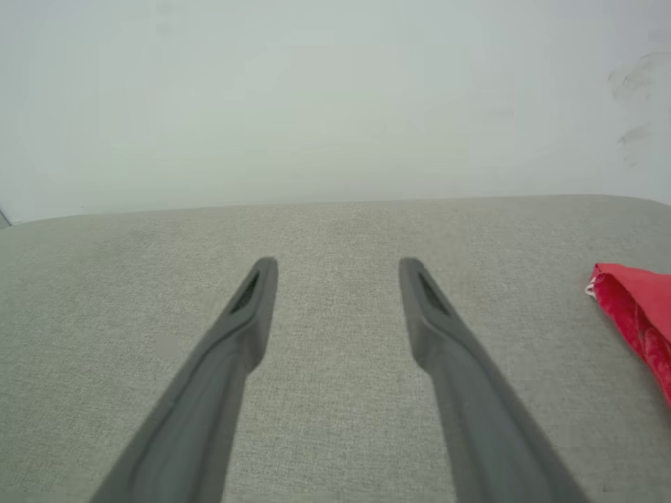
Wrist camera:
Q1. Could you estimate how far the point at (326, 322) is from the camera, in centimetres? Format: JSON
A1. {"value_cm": 29}

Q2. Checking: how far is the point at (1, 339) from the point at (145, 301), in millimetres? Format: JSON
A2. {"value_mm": 142}

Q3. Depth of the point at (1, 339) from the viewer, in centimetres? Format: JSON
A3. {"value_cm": 32}

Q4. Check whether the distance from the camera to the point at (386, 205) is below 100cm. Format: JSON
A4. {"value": true}

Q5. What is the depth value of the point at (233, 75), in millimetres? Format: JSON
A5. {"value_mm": 584}

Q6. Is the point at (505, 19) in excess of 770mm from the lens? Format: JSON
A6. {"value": false}

